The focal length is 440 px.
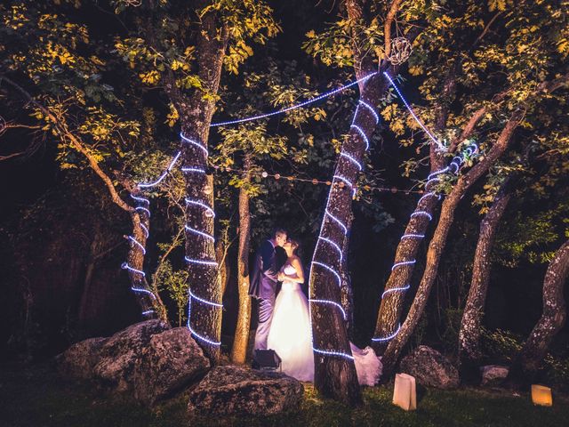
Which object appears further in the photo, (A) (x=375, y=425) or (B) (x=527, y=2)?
(B) (x=527, y=2)

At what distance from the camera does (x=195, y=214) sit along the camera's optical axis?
22.0ft

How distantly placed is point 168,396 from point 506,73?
7440 mm

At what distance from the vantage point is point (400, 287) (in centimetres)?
734

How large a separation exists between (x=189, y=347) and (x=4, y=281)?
461 centimetres

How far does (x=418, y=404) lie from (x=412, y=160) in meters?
4.45

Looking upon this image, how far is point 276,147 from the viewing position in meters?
7.51

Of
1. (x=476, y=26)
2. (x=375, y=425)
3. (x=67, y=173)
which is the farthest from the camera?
(x=67, y=173)

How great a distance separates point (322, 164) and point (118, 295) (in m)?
5.45

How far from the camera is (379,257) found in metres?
12.0

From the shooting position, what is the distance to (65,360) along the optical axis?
7.39m

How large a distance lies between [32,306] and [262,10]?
6.99 metres

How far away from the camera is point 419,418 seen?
5.45 meters

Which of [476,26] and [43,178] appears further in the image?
[43,178]

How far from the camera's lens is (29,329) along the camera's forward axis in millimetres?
8219

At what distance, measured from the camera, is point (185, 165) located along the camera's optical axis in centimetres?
681

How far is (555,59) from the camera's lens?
24.8 ft

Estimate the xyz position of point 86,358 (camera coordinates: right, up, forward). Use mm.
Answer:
(-3301, -2411, 7301)

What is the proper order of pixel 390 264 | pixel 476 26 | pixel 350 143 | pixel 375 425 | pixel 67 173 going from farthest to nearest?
1. pixel 390 264
2. pixel 67 173
3. pixel 476 26
4. pixel 350 143
5. pixel 375 425

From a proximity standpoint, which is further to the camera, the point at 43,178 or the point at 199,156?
the point at 43,178

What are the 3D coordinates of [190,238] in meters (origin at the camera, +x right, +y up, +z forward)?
(-1.43, -0.39, 6.69)

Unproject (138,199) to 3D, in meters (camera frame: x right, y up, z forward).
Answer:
(-2.76, 0.26, 8.27)

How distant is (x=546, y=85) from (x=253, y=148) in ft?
15.5
